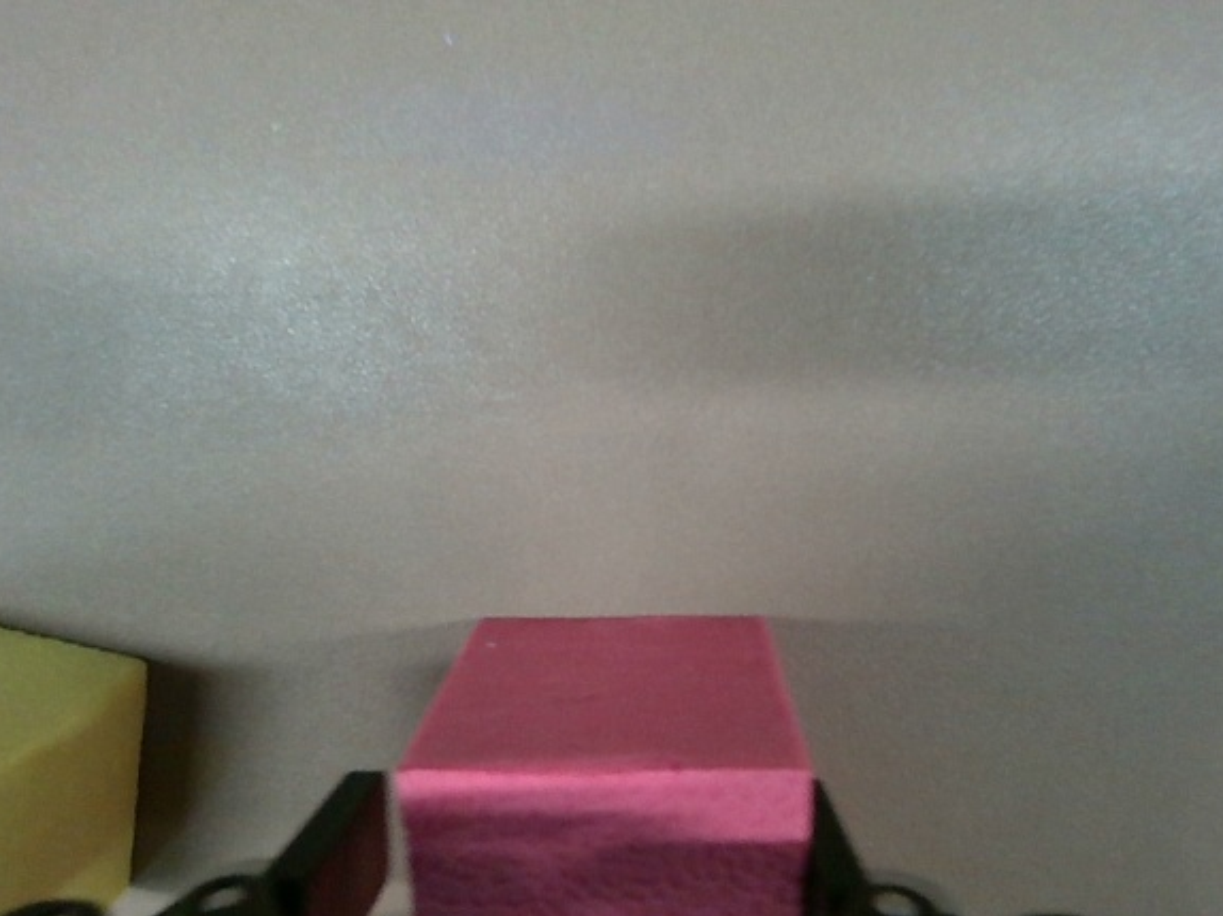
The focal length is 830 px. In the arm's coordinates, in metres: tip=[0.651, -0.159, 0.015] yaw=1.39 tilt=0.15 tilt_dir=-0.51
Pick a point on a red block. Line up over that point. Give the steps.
Red block: pixel (610, 855)
Spot straight below the gripper: (583, 832)
Error right in the image ≈ 0.008 m
Error up in the image ≈ 0.021 m (as if seen from straight overhead; perspective puts the point's pixel below the landing spot)
Image right, in the arm's axes = (cos(yaw), sin(yaw)) = (cos(1.39), sin(1.39)) = (0.180, 0.984)
Image up, in the arm's axes = (-sin(yaw), cos(yaw)) = (-0.984, 0.180)
Move = error right × image right + error up × image up = 0.008 × (0.180, 0.984) + 0.021 × (-0.984, 0.180) = (-0.019, 0.012) m
Goal = tip + move = (0.651, -0.159) + (-0.019, 0.012) = (0.632, -0.147) m
Distance to move = √((-0.019)² + 0.012²) = 0.022 m
Lined up already (within 0.02 m)? 0.022 ≥ 0.02, so no
